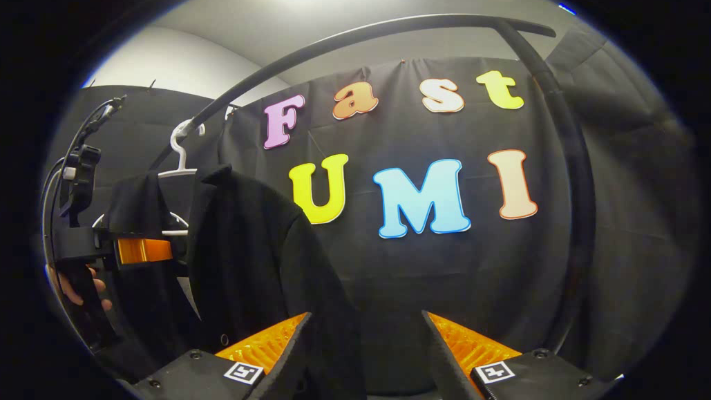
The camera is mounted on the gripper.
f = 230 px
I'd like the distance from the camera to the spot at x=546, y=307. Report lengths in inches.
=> Roughly 20.4 in.
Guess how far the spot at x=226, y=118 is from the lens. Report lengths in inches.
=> Roughly 50.1 in.
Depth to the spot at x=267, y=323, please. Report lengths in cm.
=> Roughly 25.1 cm.
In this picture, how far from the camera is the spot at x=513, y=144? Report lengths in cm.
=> Roughly 67.3 cm.
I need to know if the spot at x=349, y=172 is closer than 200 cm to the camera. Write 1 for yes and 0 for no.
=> 1
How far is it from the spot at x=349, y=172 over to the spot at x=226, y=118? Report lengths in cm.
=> Roughly 112.3 cm.
